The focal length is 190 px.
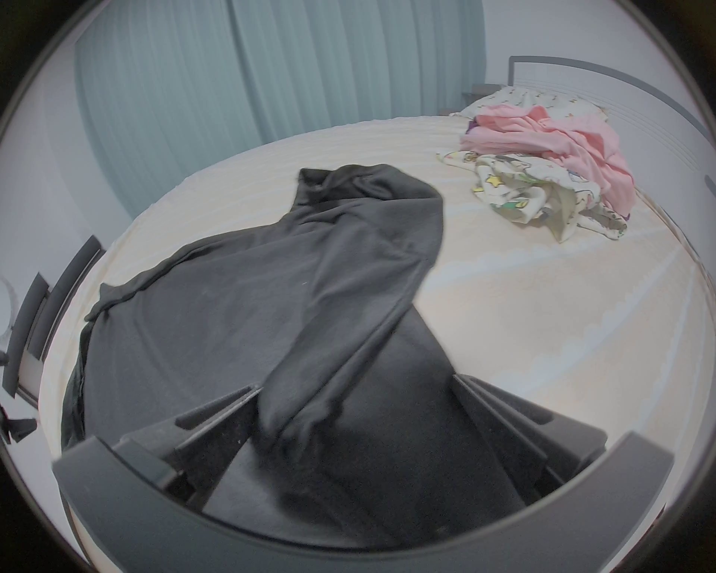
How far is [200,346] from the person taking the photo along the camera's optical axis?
0.330 feet

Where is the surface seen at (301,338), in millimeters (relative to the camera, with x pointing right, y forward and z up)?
(-30, 99, -28)

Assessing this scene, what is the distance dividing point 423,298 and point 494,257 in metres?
0.07

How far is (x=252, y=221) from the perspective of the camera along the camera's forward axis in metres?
0.20

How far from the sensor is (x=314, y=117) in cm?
99.3

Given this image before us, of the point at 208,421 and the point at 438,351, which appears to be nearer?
the point at 208,421

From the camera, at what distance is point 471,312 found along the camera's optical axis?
0.324 ft

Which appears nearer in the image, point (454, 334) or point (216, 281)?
point (454, 334)

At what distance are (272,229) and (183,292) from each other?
0.10m

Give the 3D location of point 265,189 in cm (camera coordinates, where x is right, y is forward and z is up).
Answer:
(-14.7, 27.1, 15.5)

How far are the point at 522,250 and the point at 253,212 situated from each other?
288 mm

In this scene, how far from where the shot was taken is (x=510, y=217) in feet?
0.47

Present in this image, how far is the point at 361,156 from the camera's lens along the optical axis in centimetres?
31.3

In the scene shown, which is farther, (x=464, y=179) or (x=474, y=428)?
(x=464, y=179)

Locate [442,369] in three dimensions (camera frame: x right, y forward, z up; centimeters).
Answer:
(4.1, 8.4, -4.0)

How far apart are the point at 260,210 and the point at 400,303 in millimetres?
213

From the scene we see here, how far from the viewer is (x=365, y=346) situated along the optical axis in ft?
0.30

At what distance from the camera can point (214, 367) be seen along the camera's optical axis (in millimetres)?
91

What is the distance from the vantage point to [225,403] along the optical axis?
60 mm

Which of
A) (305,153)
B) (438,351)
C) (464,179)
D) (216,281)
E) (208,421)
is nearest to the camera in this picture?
(208,421)

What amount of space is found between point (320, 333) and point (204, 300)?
0.10 meters

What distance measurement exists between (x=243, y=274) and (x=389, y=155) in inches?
12.43

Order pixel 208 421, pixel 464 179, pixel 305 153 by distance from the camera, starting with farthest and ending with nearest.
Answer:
pixel 305 153, pixel 464 179, pixel 208 421
